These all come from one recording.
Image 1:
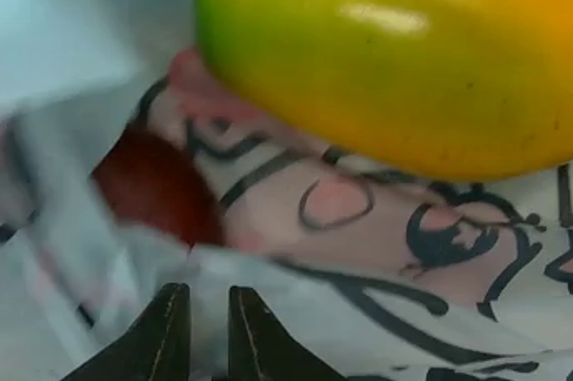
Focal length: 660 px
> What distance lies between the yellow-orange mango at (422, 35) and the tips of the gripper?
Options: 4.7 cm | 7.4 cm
7.4 cm
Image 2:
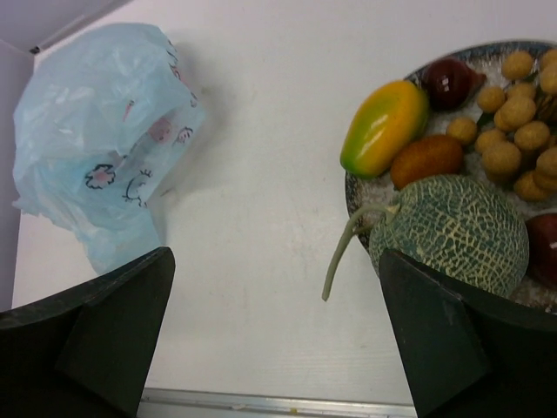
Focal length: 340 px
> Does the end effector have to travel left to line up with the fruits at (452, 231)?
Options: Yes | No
No
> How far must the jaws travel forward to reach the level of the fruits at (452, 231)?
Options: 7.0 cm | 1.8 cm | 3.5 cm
7.0 cm
